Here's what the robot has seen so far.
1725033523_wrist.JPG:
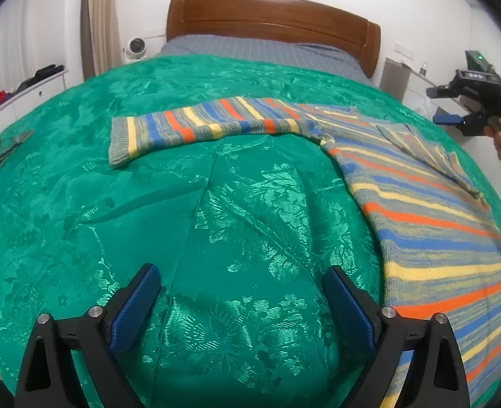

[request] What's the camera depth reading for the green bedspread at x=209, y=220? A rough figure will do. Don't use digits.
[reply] thirteen centimetres
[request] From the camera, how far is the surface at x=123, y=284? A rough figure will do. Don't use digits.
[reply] nine centimetres
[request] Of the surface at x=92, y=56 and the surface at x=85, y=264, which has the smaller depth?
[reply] the surface at x=85, y=264
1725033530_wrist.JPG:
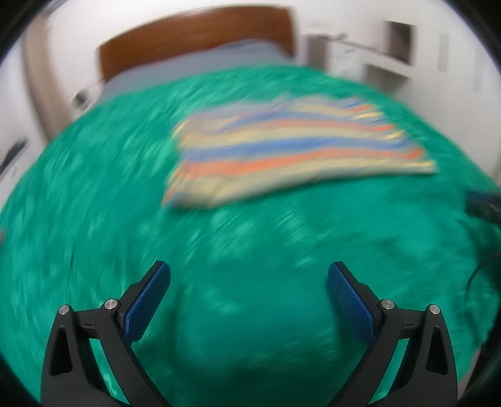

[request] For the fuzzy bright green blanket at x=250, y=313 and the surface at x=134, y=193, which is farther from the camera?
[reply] the surface at x=134, y=193
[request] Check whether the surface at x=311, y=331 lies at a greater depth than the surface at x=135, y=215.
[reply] no
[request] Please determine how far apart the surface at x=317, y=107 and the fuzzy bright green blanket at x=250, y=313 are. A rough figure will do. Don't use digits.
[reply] thirty-five centimetres
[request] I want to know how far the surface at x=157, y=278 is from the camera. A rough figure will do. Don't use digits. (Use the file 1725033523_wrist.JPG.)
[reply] nine centimetres
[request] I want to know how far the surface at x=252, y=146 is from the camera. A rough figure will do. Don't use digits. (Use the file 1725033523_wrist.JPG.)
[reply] nineteen centimetres
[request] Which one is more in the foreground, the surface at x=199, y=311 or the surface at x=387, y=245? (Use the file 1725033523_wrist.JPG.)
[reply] the surface at x=199, y=311
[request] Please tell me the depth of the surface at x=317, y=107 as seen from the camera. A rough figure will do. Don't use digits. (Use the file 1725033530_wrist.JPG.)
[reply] thirty-one centimetres
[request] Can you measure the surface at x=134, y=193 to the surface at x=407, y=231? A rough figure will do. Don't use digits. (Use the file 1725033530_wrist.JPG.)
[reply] twenty-eight centimetres
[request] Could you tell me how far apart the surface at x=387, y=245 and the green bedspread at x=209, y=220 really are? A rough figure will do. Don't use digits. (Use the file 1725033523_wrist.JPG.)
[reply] twelve centimetres
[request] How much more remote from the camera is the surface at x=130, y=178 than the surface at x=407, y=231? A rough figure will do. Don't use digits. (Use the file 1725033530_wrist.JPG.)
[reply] seven centimetres
